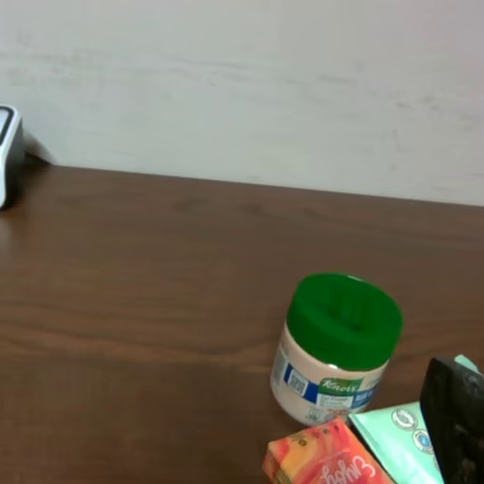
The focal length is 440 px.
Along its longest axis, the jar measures 99 mm.
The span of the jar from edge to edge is 61 mm.
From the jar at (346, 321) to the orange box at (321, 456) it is 75 mm.
